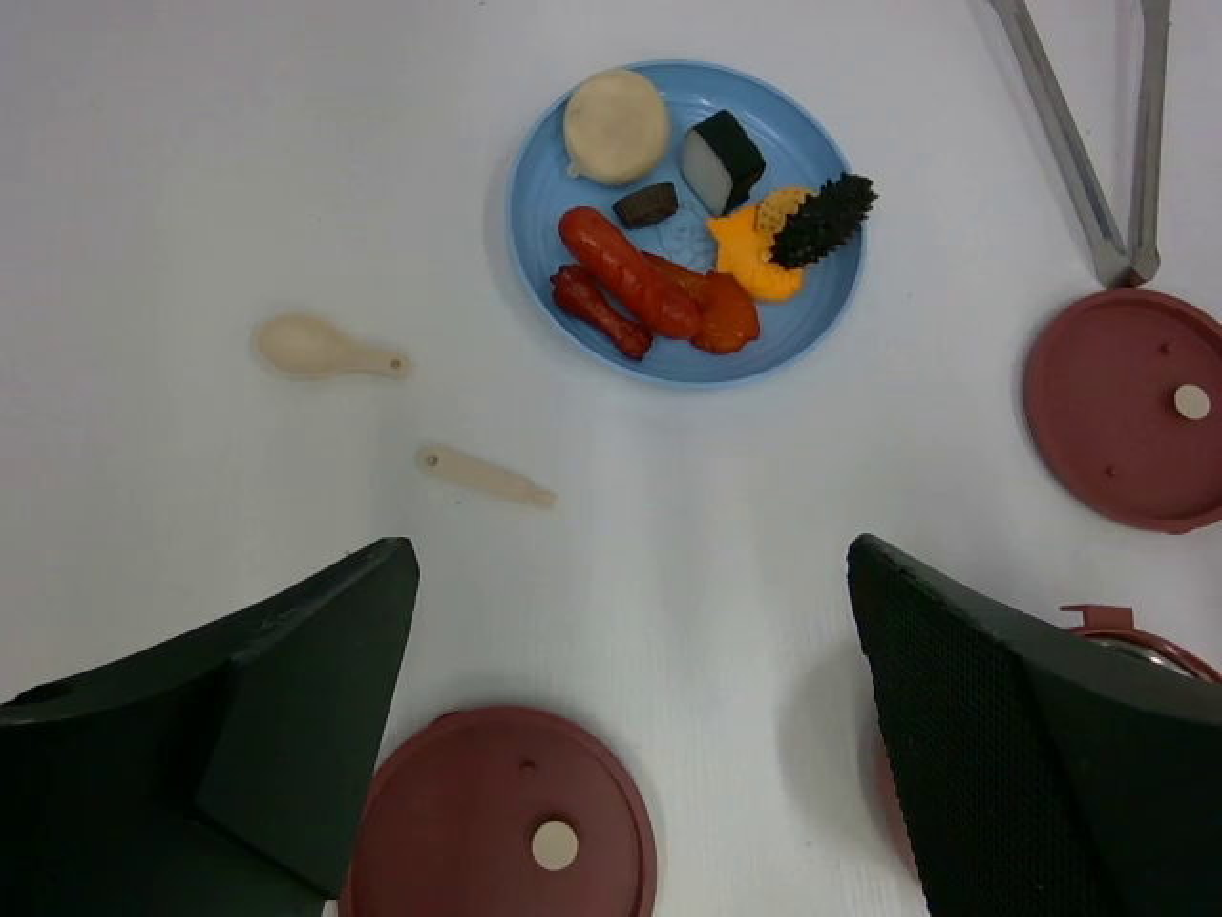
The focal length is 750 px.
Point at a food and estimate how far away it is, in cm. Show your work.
Location: (718, 161)
Edges: (693, 126), (746, 197)
Span in the image = sqrt((746 - 693)**2 + (197 - 126)**2) = 89 px
Physical span ~ 4.7 cm
Distance = focal length * physical span / span in the image = 750 * 4.7 / 89 = 39.6 cm
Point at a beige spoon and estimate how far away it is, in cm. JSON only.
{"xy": [302, 344], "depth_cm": 38.3}
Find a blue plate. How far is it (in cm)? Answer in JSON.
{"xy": [799, 151], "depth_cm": 43.8}
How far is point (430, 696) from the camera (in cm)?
36.4
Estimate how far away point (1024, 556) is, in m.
0.411
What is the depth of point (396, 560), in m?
0.139
